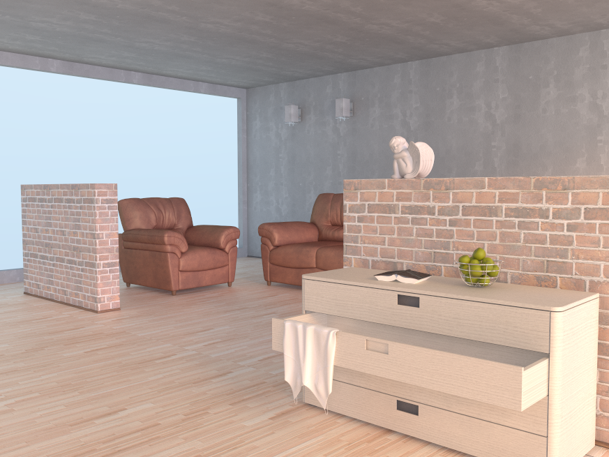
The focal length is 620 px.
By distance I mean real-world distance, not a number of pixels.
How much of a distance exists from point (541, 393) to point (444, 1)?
3.65m

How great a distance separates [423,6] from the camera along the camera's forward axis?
4992 millimetres

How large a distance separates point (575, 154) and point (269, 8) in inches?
127

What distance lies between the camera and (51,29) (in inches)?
222

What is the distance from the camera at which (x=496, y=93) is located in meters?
6.48

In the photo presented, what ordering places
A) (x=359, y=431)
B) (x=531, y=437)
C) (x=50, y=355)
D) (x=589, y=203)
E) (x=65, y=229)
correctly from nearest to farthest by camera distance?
(x=531, y=437) < (x=589, y=203) < (x=359, y=431) < (x=50, y=355) < (x=65, y=229)

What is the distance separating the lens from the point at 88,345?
4010 mm

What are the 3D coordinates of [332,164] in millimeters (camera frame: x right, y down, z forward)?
(361, -831, 8019)

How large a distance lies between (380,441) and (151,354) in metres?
1.79

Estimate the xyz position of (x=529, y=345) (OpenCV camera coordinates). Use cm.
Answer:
(78, 40, 213)

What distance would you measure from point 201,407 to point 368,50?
15.6 ft

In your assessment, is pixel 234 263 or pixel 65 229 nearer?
pixel 65 229

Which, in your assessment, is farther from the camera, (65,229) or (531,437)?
(65,229)

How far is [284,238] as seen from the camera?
6391mm

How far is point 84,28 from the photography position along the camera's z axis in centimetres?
560

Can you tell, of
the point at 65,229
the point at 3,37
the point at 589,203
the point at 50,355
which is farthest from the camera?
the point at 3,37

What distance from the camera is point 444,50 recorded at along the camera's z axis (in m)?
6.59

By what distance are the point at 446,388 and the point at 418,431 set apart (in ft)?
1.38

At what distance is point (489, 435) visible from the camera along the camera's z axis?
2.25 meters

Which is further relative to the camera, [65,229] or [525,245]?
[65,229]

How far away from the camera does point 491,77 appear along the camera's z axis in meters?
6.50

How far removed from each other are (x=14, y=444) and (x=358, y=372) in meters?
1.42

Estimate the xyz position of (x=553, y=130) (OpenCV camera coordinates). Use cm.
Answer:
(245, -97, 610)
